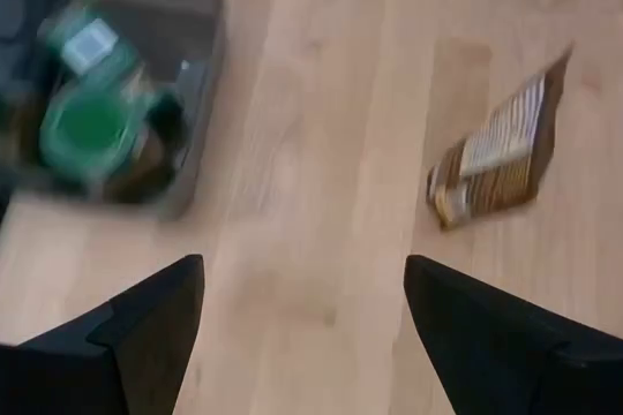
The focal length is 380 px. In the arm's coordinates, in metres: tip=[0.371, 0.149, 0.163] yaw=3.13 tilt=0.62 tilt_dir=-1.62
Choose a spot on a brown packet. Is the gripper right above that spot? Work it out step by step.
Brown packet: pixel (483, 179)
Spot straight below the gripper: (281, 298)
Offset right in the picture ≈ 0.114 m
Offset up in the picture ≈ 0.063 m
Picture right, in the arm's axes = (cos(yaw), sin(yaw)) = (cos(3.13), sin(3.13)) = (-1.000, 0.012)
Picture up, in the arm's axes = (-sin(yaw), cos(yaw)) = (-0.012, -1.000)
Move = offset right × picture right + offset up × picture up = 0.114 × (-1.000, 0.012) + 0.063 × (-0.012, -1.000) = (-0.115, -0.062) m
Goal = tip + move = (0.371, 0.149) + (-0.115, -0.062) = (0.256, 0.087) m
Length of the move = √((-0.115)² + (-0.062)²) = 0.131 m
Lined up (within 0.02 m)? 0.131 ≥ 0.02, so no
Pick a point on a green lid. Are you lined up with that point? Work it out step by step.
Green lid: pixel (91, 121)
Spot straight below the gripper: (281, 298)
Offset right in the picture ≈ -0.093 m
Offset up in the picture ≈ 0.076 m
Picture right, in the arm's axes = (cos(yaw), sin(yaw)) = (cos(3.13), sin(3.13)) = (-1.000, 0.012)
Picture up, in the arm's axes = (-sin(yaw), cos(yaw)) = (-0.012, -1.000)
Move = offset right × picture right + offset up × picture up = -0.093 × (-1.000, 0.012) + 0.076 × (-0.012, -1.000) = (0.092, -0.077) m
Goal = tip + move = (0.371, 0.149) + (0.092, -0.077) = (0.463, 0.072) m
Length of the move = √(0.092² + (-0.077)²) = 0.120 m
Lined up (within 0.02 m)? 0.120 ≥ 0.02, so no
